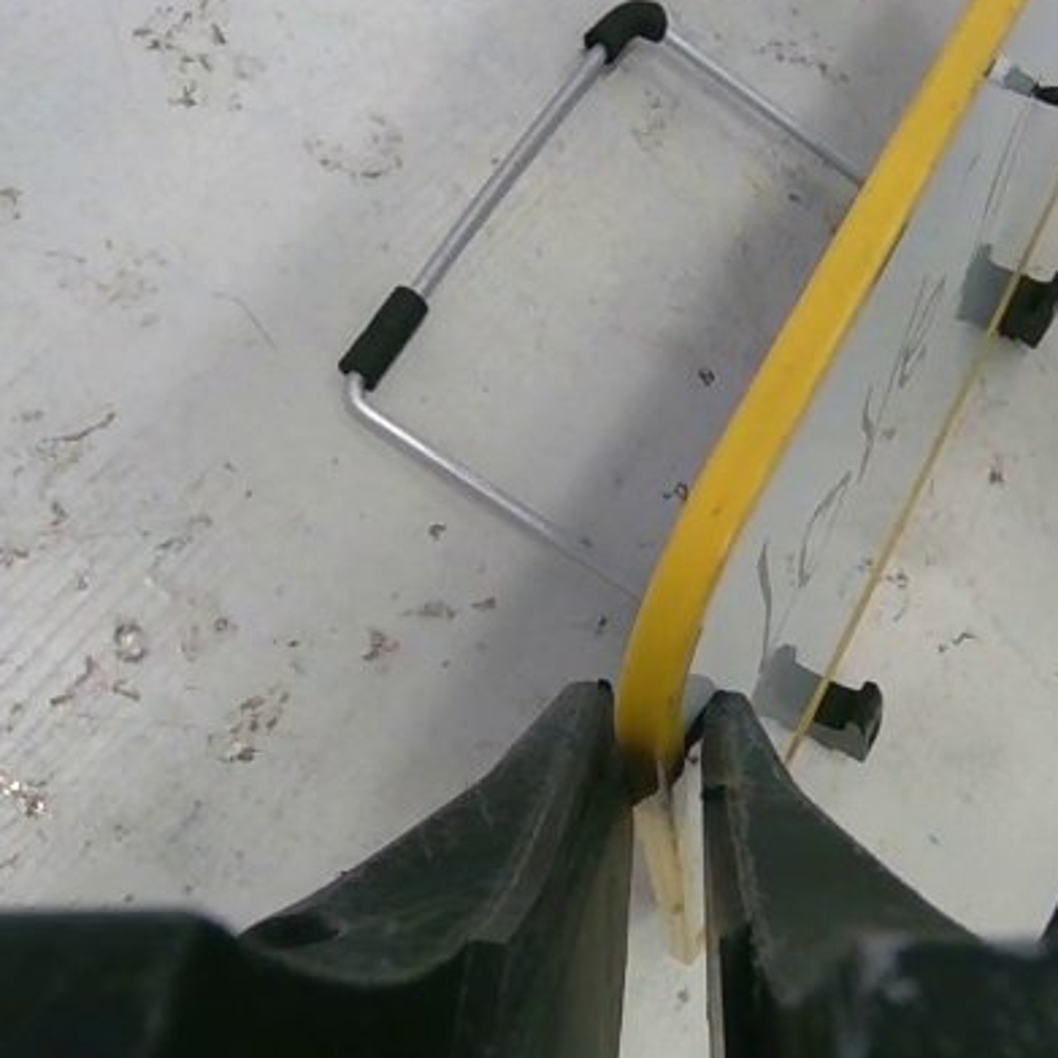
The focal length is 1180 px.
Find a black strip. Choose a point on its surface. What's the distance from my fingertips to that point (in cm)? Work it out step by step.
Where the fingertips would meet: at (659, 713), depth ≈ 14.9 cm
Black strip: at (391, 328), depth ≈ 29.5 cm
Ahead = object depth - fingertip depth = 29.5 - 14.9 = 14.6 cm
Right of the fingertips ≈ -7.3 cm
Down from the fingertips ≈ -8.0 cm
Straight-line distance = sqrt(ahead^2 + right^2 + down^2) = sqrt(14.6^2 + (-7.3)^2 + (-8.0)^2) = 18.2 cm
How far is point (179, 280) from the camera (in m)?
0.279
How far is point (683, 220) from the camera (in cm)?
34.5
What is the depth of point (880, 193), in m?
0.124
